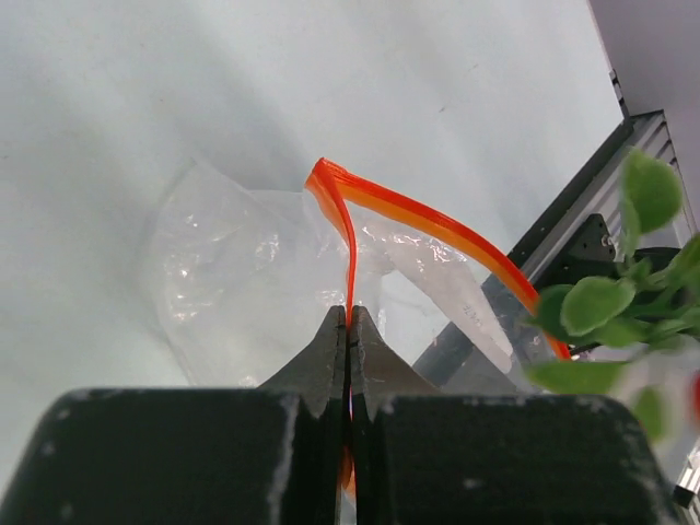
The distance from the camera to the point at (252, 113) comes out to thirty centimetres.
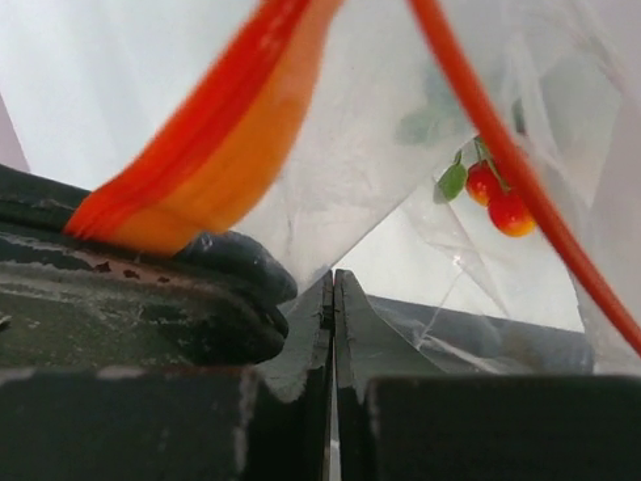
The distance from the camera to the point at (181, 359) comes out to nine centimetres.
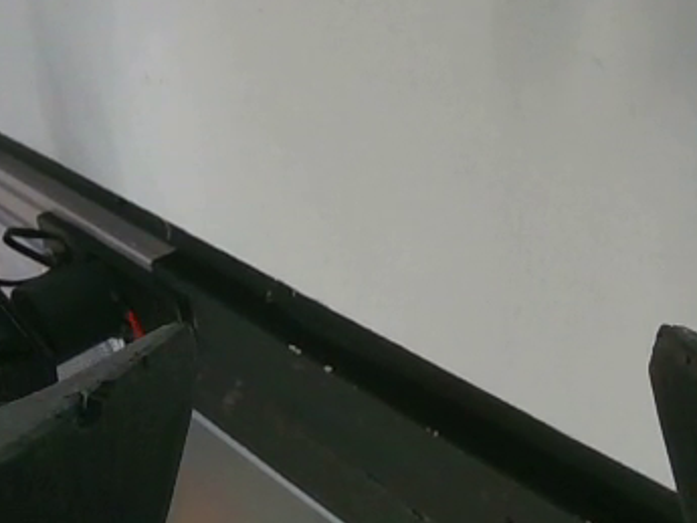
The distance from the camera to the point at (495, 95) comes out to twenty-eight centimetres.
